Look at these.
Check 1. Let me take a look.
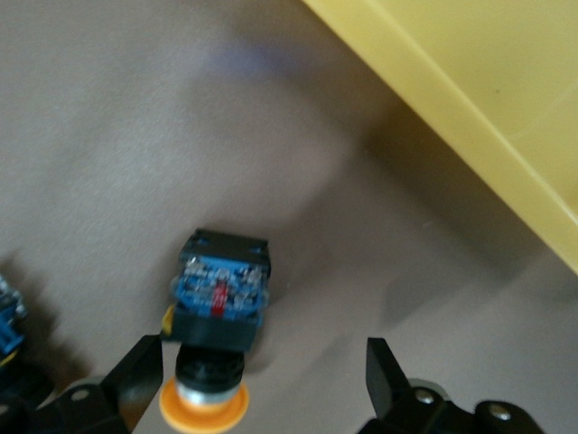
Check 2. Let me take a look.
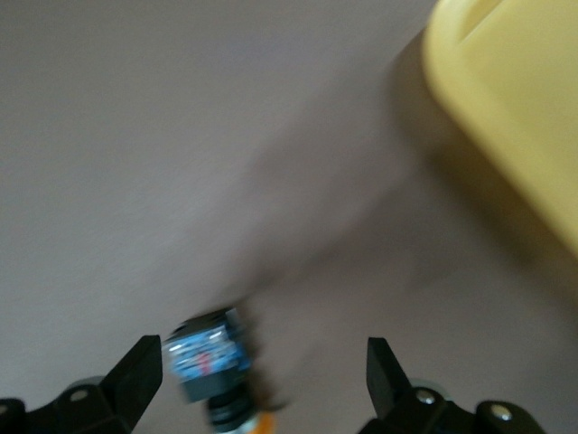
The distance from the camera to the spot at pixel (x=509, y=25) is eighteen centimetres.
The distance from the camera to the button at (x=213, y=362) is nineteen centimetres.
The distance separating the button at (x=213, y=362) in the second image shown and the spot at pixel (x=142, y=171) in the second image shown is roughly twelve centimetres.
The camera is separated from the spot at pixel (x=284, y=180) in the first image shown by fifteen centimetres.
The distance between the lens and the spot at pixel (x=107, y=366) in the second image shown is twenty-two centimetres.
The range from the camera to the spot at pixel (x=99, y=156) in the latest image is twenty centimetres.
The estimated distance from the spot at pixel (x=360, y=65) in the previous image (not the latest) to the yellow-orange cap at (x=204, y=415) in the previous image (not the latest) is sixteen centimetres.
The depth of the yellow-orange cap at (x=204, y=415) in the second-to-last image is fourteen centimetres.
